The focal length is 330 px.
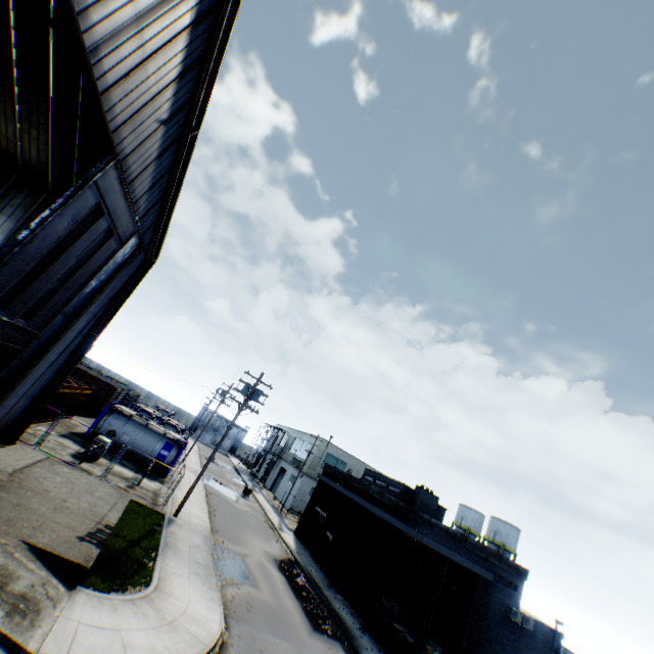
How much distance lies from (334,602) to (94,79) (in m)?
26.6

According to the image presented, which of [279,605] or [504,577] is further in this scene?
[504,577]

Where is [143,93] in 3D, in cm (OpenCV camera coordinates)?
(-524, -667, 934)

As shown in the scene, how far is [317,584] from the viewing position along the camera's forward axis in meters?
21.7

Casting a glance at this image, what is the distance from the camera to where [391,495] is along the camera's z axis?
28.7m

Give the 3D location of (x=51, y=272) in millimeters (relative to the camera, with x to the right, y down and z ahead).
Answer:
(-8678, -1723, 10305)

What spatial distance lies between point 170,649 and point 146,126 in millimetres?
15775

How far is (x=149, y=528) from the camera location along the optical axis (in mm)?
16250

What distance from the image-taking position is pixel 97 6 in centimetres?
661

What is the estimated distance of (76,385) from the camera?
79.7ft

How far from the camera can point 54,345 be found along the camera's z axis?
13953 millimetres

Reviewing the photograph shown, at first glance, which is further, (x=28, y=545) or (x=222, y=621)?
(x=222, y=621)

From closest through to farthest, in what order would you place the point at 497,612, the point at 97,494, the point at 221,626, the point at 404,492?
1. the point at 221,626
2. the point at 97,494
3. the point at 497,612
4. the point at 404,492

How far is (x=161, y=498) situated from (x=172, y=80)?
74.6 feet

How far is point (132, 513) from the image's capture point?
16781 mm

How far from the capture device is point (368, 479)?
3284 centimetres

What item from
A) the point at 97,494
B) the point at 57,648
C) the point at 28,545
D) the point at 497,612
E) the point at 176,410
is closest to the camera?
the point at 57,648

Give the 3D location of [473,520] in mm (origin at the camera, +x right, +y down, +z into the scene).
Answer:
(23263, 30720, 51875)

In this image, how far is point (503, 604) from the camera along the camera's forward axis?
64.5 feet

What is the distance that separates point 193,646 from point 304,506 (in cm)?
3529

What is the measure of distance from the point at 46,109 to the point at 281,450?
52.8 m

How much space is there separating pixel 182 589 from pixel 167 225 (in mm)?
15686

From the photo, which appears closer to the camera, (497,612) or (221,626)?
(221,626)
